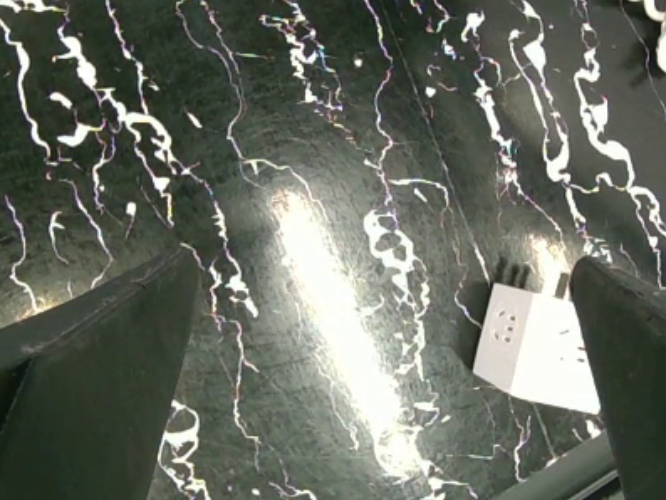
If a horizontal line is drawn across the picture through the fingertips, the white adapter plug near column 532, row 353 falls below it.
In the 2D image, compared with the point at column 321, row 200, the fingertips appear lower.
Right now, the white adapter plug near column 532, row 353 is 9.4 inches from the gripper tips.
